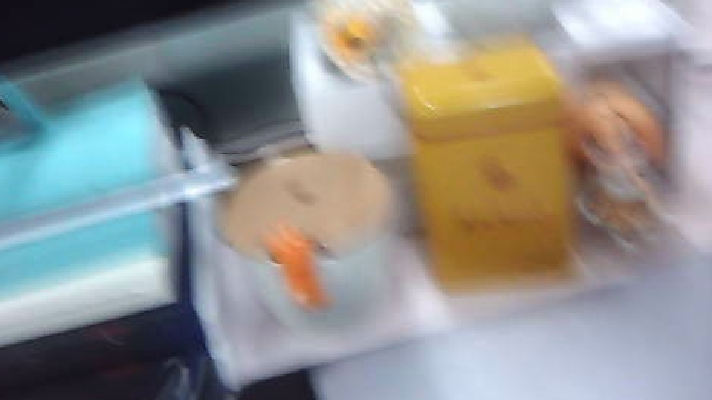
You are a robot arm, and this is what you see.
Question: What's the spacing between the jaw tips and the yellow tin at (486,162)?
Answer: 32.3 centimeters

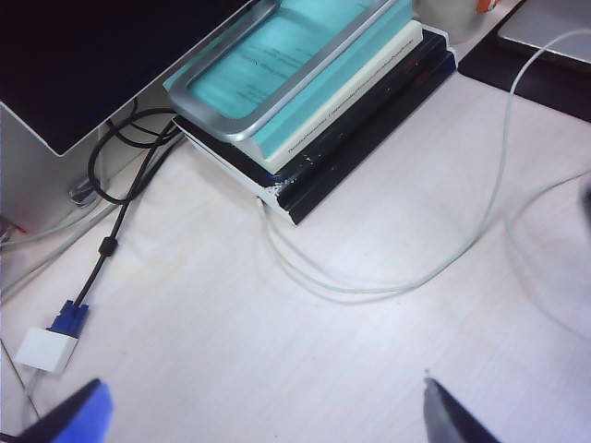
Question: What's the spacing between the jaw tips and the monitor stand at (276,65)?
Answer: 43.8 centimeters

